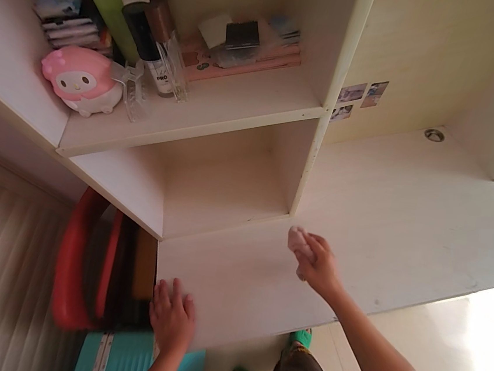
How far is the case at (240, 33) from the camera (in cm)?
35.5
